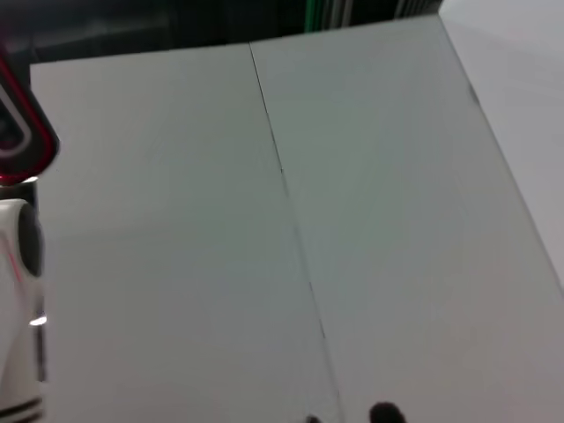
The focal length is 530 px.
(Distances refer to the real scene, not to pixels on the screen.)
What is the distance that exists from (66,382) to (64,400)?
22 millimetres

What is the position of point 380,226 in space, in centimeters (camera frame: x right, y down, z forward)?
(13.9, 2.1, 80.4)

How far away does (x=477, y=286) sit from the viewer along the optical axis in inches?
30.94

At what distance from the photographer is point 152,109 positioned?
0.85 meters

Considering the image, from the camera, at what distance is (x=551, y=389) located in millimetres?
747

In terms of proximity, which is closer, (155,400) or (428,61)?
(155,400)

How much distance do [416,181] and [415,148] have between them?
0.06m

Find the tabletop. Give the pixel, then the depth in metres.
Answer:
(380,220), 0.807 metres

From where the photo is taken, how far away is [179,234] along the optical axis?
0.77m

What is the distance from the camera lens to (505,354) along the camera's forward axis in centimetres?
75.9

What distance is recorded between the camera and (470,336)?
2.502 feet

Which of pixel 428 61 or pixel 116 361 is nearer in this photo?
pixel 116 361

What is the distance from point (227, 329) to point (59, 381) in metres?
0.22

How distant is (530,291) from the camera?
79.2cm

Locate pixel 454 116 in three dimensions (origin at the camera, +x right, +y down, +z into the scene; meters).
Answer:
(0.274, -0.159, 0.886)

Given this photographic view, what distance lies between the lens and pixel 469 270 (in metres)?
0.79

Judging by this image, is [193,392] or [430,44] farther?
[430,44]

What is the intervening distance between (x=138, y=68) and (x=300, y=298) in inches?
18.01
